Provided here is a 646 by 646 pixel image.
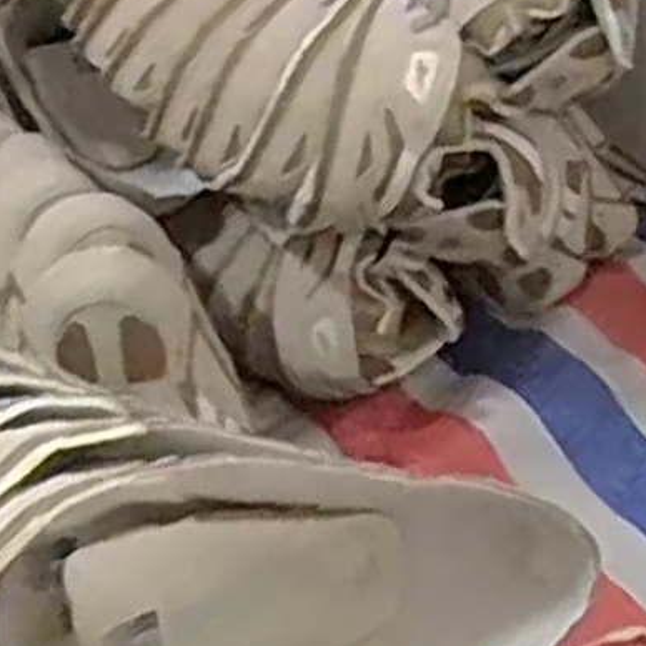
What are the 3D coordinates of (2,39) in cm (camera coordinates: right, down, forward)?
(-23.6, -21.0, 92.8)

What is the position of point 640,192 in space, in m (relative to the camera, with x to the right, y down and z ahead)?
(0.274, -0.112, 1.040)

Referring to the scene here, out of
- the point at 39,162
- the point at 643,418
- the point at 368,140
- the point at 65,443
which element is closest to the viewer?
the point at 65,443

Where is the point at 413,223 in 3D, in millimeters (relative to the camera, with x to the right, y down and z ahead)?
(64, -70, 863)

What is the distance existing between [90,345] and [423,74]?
0.258 m

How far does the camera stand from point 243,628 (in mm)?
519

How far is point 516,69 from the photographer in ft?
2.731

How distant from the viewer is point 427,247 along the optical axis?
864 mm

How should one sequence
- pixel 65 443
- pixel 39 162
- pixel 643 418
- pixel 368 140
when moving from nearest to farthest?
pixel 65 443
pixel 368 140
pixel 39 162
pixel 643 418

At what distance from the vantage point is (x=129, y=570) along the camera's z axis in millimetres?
497

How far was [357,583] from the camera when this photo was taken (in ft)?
1.711

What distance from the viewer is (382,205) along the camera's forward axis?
773 millimetres

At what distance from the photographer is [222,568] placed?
508mm

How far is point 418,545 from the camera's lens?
517mm

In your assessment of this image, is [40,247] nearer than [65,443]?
No

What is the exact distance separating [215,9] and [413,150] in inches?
6.09

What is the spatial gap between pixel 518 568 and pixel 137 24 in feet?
1.540

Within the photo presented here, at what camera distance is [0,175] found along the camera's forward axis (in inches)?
32.04

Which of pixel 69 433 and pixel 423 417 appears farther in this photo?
pixel 423 417

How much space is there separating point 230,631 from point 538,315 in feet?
1.639

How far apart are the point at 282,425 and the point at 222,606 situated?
39.6cm

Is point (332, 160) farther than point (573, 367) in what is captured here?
No

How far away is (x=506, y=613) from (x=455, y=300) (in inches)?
16.65
